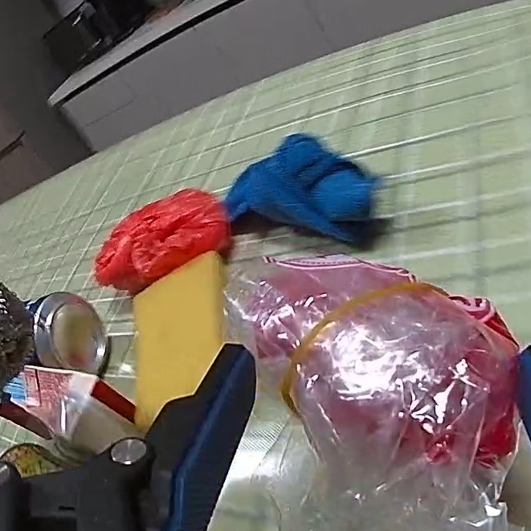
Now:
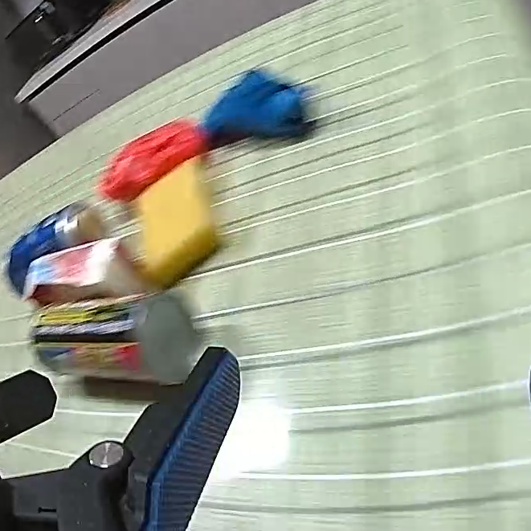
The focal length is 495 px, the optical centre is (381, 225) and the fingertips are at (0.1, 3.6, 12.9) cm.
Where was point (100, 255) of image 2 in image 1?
[75, 395]
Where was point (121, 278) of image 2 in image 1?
[98, 430]
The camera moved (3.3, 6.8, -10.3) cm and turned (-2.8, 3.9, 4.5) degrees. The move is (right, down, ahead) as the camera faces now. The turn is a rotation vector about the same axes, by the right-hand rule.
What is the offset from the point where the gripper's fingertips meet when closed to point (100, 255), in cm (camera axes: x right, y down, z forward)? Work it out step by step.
Same point in image 1: (75, 395)
Lens distortion: too large to triangulate
Estimated depth ~ 30.1 cm
Right of the camera ~ -19.4 cm
Down from the camera ~ 2.0 cm
From the fingertips = (right, down, depth) - fingertips = (-19.4, 2.0, 30.1) - (0.1, 3.6, 12.9) = (-19.5, -1.6, 17.2) cm
Is that point where the fingertips would close? no
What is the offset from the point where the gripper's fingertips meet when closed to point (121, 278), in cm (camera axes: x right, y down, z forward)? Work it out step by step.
Same point in image 1: (98, 430)
Lens distortion: too large to triangulate
Estimated depth ~ 30.1 cm
Right of the camera ~ -17.6 cm
Down from the camera ~ 3.6 cm
From the fingertips = (right, down, depth) - fingertips = (-17.6, 3.6, 30.1) - (0.1, 3.6, 12.9) = (-17.7, 0.0, 17.2) cm
Is that point where the fingertips would close? no
